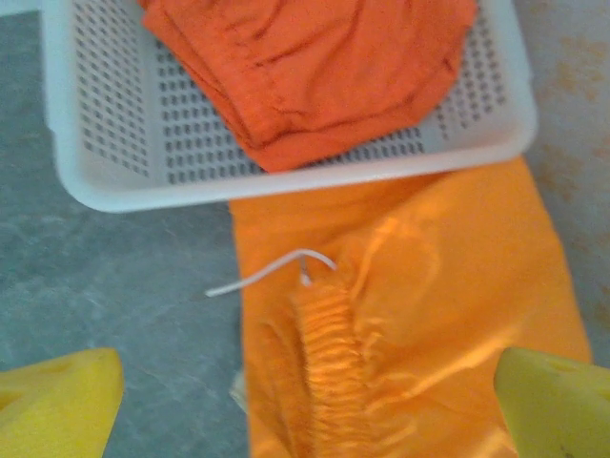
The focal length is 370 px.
**How far in front of the end effector tip, along its axis, is the orange shorts located at (429, 286)? Answer in centimetres.**
15.1 cm or so.

**Relative to the gripper, how far over to the left or right is the orange shorts located at (429, 286)? Answer in centimetres.**
Something like 8.6 cm to the right.

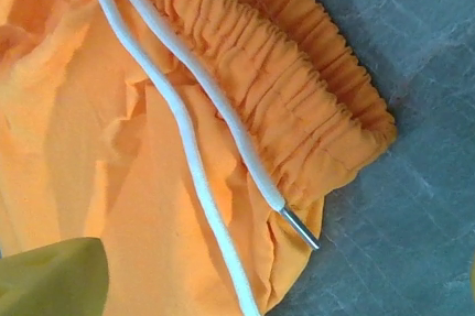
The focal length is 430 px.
**How far in front of the end effector tip, along its axis, is the thin white drawstring located at (187, 131)? Answer in centimetres.**
5.1 cm or so.

**Relative to the gripper, how far over to the left or right is the thin white drawstring located at (187, 131)? Answer in centimetres.**
Something like 3.3 cm to the left.

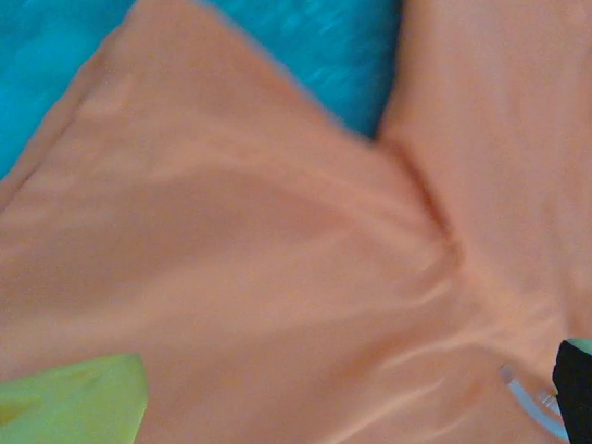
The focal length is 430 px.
**How far in front of the end effector tip, along its axis, is the cloth located at (326, 246)? Answer in centimetres.**
16.0 cm or so.

**Relative to the gripper, how far over to the left or right is the cloth located at (326, 246)? Answer in centimetres.**
Something like 1.4 cm to the left.

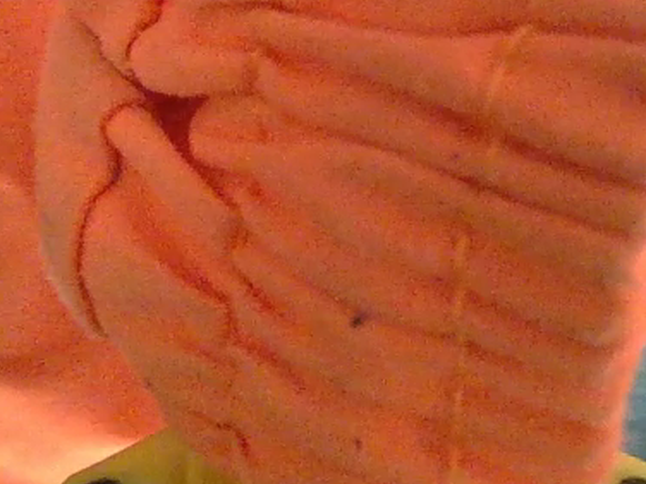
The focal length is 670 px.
**Relative to the gripper, how far over to the left or right is the gathered elastic waistband located at (464, 143)? Answer in centimetres.**
Something like 0.8 cm to the right.

